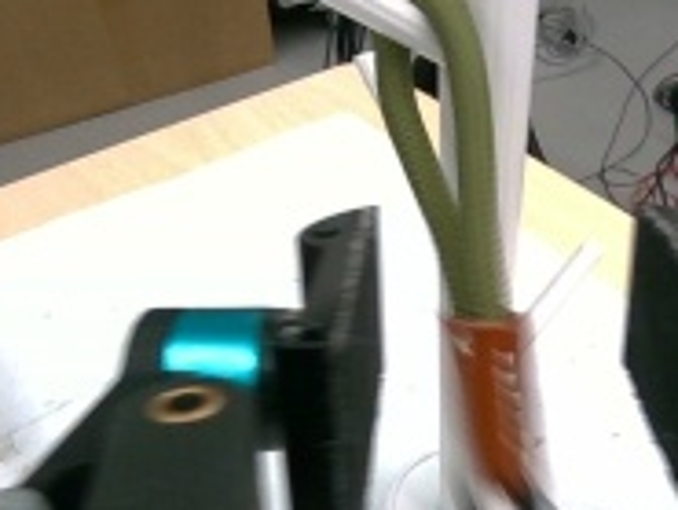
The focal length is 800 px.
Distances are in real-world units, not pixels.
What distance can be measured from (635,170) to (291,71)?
0.907 m

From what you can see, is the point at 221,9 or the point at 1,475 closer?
the point at 1,475

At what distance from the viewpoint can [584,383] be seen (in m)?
0.329

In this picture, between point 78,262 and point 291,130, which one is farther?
point 291,130

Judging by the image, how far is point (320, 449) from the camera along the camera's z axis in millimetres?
85

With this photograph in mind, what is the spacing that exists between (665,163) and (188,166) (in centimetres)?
134.6

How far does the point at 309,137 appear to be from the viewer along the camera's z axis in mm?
512

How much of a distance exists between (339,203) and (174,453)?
1.273ft

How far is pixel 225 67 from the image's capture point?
2.069 m

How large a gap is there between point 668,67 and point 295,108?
168.7 cm

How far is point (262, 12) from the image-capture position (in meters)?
2.031

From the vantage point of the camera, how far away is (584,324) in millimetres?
357

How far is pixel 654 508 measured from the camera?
0.266 m

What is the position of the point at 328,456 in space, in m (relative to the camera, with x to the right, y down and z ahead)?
(-0.001, 0.022, 0.086)

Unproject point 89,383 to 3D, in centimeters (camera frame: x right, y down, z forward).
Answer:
(-10.8, 5.7, 36.2)

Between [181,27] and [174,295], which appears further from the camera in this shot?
[181,27]

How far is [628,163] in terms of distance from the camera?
1664 mm

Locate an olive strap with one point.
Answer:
(445, 155)
